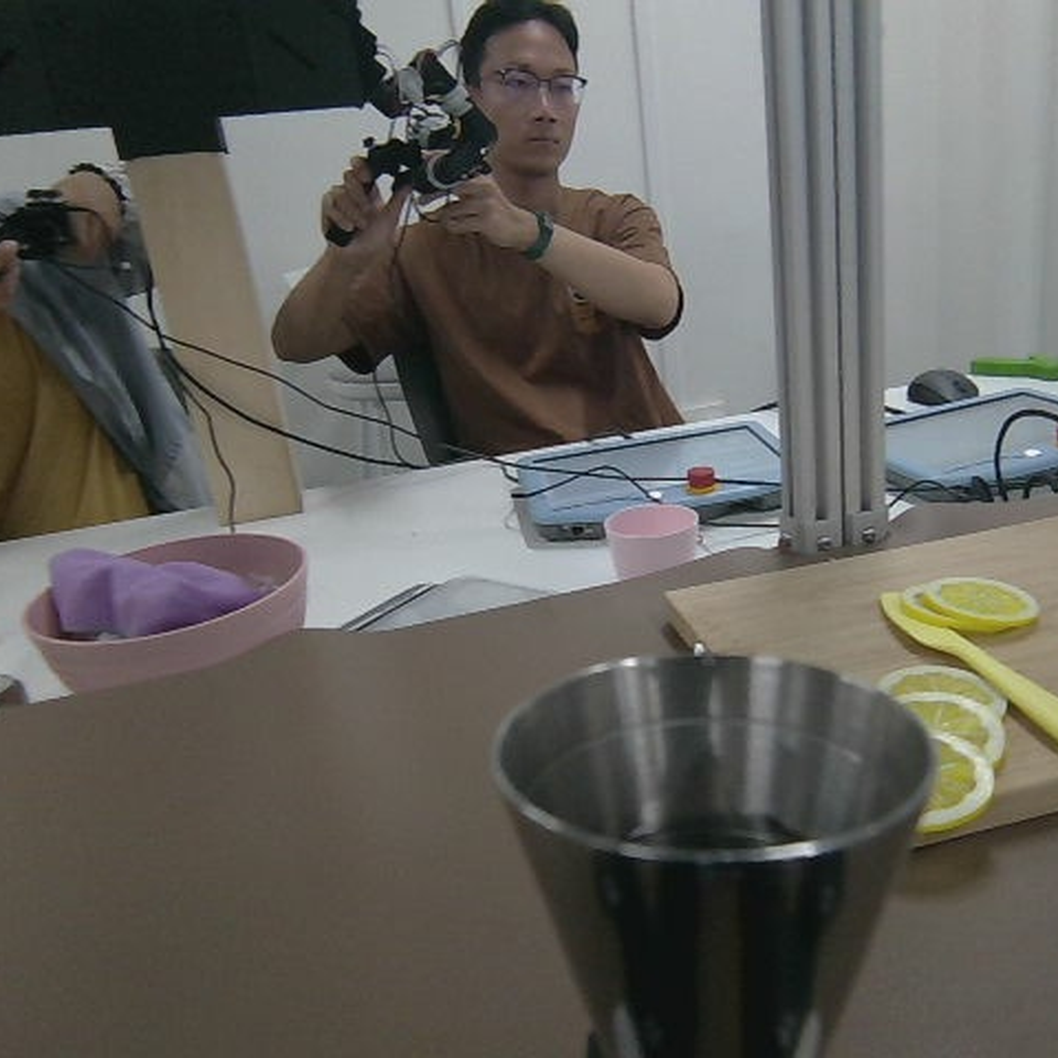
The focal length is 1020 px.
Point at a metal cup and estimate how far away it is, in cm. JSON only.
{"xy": [715, 884], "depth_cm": 13.0}
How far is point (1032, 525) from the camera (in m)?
0.64
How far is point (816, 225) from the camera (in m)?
0.59
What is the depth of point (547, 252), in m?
1.33
